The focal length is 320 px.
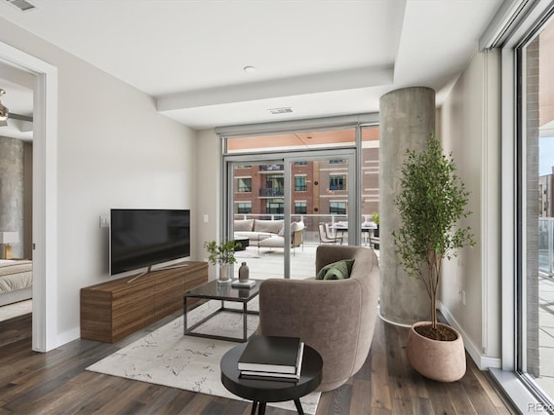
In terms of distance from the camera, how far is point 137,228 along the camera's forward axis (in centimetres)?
358

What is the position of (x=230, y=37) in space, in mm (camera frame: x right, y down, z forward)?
(-405, -1489, 2800)

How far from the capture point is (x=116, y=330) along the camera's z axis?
9.93 feet

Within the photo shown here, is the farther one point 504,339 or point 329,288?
point 504,339

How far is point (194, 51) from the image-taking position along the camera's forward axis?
3043 millimetres

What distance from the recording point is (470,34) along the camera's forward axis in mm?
2353

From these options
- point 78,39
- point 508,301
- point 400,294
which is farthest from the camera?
point 400,294

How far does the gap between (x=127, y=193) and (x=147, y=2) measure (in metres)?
2.14

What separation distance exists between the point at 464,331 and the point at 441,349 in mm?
907

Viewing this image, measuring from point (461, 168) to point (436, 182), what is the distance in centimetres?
86

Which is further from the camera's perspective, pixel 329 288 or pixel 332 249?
pixel 332 249

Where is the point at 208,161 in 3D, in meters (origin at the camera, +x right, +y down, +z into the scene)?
(-1.12, -0.75, 5.21)

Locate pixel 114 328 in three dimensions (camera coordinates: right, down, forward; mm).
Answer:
(-1520, 1137, 3001)

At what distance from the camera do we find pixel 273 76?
11.9 feet

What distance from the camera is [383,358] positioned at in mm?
2718

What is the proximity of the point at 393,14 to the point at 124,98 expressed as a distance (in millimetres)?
2986

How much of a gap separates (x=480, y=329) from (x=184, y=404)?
227 cm

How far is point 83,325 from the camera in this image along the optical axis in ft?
10.2

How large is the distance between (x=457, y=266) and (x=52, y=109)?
4.11 metres

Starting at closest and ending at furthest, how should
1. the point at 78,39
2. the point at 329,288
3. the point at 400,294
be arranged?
the point at 329,288 → the point at 78,39 → the point at 400,294

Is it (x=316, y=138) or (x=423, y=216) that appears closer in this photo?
(x=423, y=216)

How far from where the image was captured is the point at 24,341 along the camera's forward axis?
3.03 metres

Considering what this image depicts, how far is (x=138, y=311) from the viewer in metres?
3.30
